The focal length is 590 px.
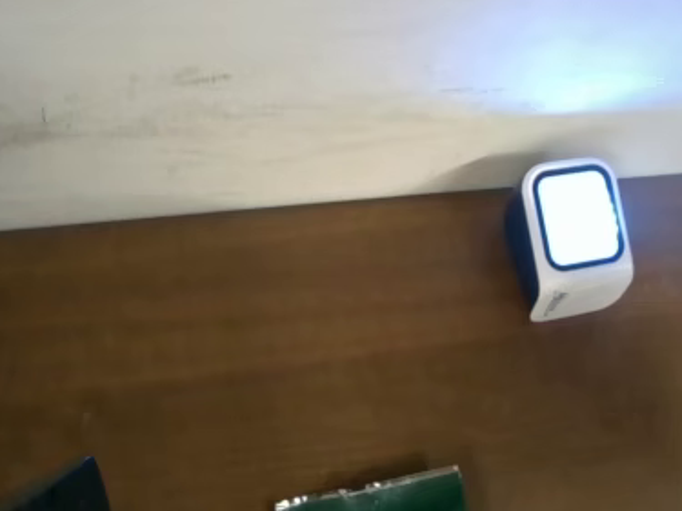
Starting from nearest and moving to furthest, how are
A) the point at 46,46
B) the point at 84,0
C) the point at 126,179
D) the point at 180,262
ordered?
the point at 84,0, the point at 46,46, the point at 126,179, the point at 180,262

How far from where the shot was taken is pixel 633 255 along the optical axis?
0.554 metres

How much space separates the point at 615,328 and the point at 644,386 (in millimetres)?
58

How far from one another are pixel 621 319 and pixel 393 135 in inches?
10.69

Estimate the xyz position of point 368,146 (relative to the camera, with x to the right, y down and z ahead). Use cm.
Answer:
(2.4, -9.0, 49.5)

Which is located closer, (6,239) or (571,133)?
(571,133)

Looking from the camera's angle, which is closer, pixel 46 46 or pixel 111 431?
pixel 46 46

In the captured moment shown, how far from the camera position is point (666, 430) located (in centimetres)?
48.1

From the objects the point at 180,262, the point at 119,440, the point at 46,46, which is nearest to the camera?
the point at 46,46

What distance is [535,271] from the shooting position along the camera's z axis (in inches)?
18.84

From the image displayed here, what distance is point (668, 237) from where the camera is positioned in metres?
0.565

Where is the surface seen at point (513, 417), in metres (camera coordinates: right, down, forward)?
(0.147, 0.138, 0.484)

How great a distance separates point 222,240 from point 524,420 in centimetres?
30.9

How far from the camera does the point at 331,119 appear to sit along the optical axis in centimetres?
45.7

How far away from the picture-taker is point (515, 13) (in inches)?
14.83

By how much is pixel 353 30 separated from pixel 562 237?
0.787ft

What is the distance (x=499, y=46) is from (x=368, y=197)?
8.21 inches

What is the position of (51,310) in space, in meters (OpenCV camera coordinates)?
(-0.239, 0.046, 0.517)

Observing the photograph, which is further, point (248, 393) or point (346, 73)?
point (248, 393)

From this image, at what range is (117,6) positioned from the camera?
0.347 metres

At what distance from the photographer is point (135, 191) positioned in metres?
0.521

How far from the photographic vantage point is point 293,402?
0.487 metres

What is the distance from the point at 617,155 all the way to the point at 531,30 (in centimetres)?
21.8
